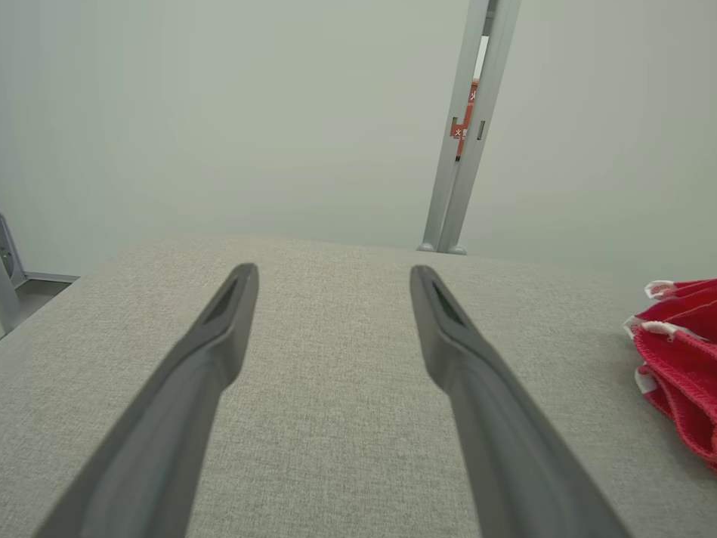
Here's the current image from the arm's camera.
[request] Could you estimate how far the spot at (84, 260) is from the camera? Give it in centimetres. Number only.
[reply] 83.0
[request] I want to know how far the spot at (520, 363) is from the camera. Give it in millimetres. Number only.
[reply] 310
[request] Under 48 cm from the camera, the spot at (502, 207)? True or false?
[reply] False
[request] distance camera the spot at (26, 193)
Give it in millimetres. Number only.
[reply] 746
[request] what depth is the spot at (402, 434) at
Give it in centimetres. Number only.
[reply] 24.4
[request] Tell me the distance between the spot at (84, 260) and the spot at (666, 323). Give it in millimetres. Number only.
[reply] 1045
